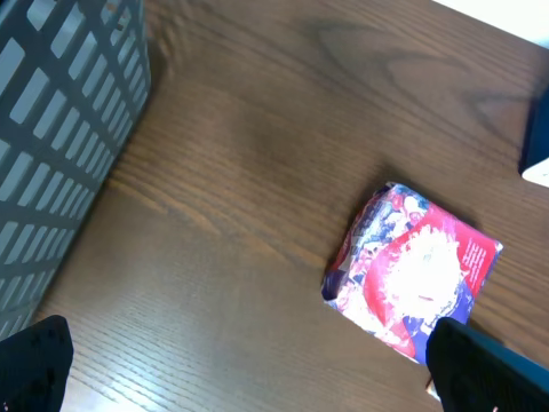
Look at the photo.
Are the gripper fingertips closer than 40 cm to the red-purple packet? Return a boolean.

true

